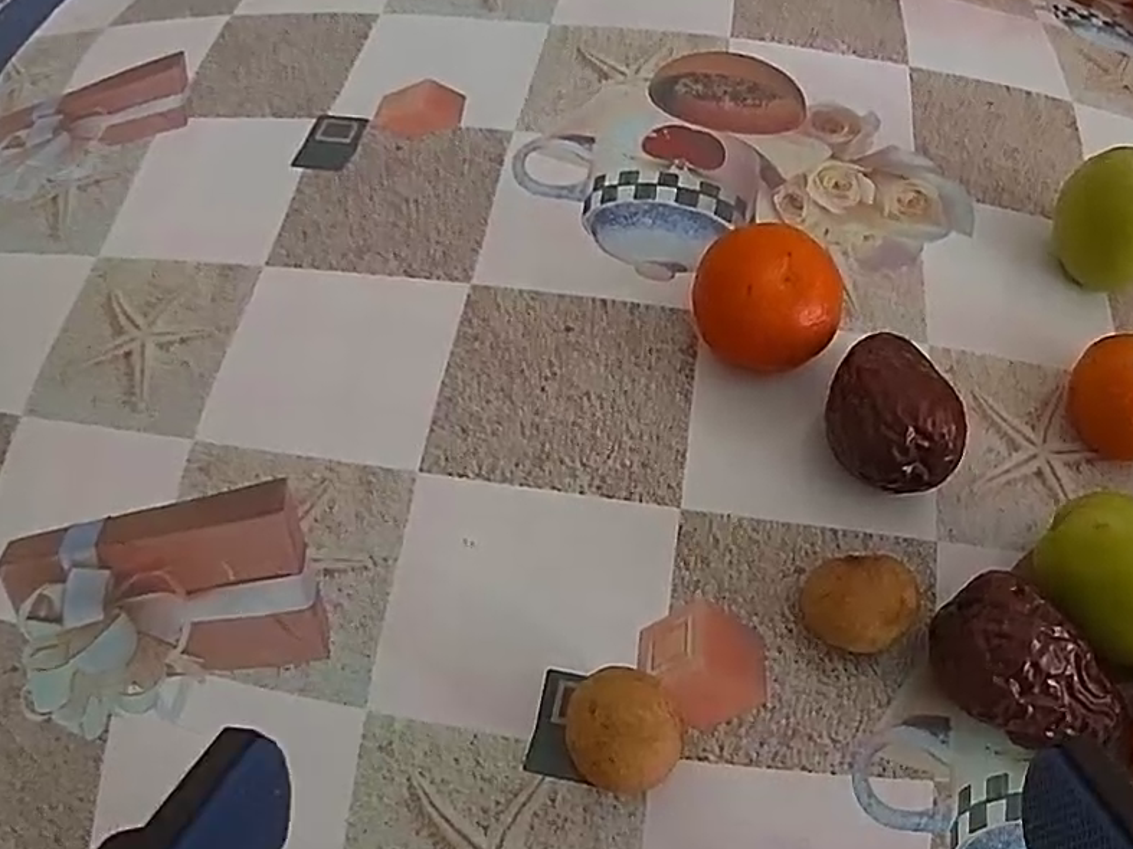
### In camera terms, the target is the orange at (765, 291): what left/right, up/down and forward/back move should the green fruit at (1117, 226) make to get there?
left by 10.9 centimetres, down by 2.8 centimetres, back by 1.3 centimetres

### Is the width of the orange at (765, 291) small enough for fingers that open to 2 centimetres?
no

